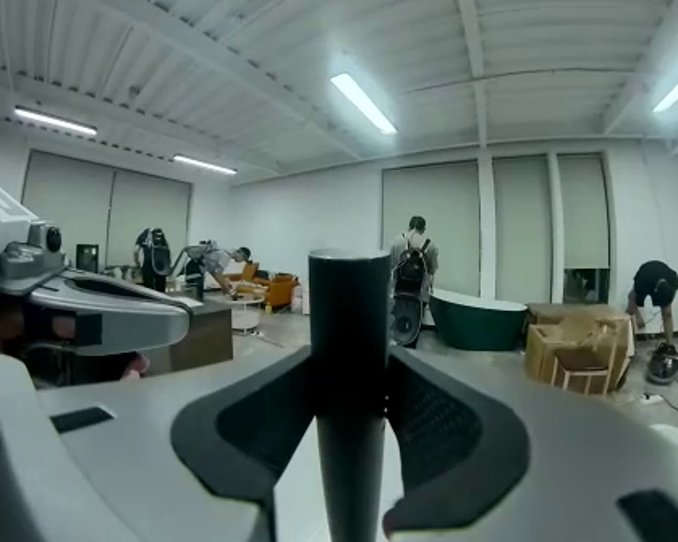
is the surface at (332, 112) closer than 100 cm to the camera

No

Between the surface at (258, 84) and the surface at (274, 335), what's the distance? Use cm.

307.5 cm

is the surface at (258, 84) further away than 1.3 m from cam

Yes

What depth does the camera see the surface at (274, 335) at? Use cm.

341.2 cm

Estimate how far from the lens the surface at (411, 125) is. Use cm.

290.5 cm

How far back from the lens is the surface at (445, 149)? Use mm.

3241 mm

